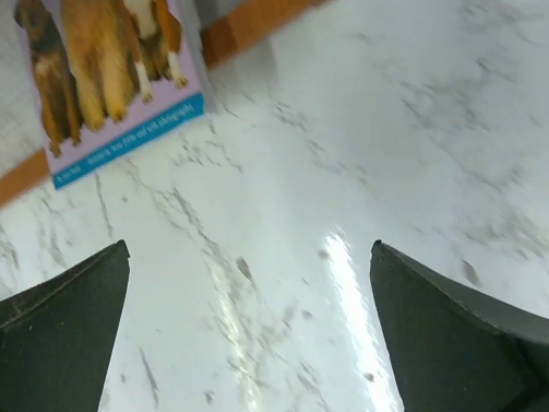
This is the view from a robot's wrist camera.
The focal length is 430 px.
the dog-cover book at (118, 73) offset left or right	left 2.9 inches
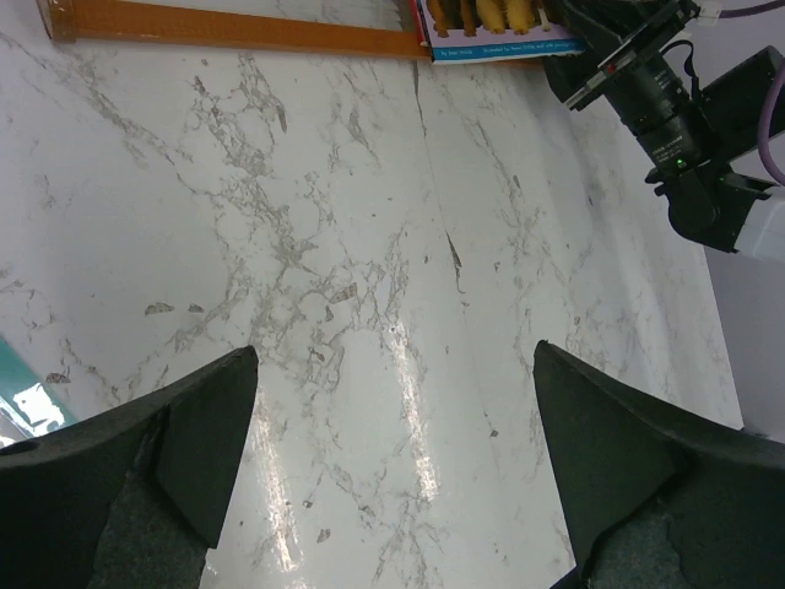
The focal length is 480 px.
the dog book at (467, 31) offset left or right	right 2.4 inches
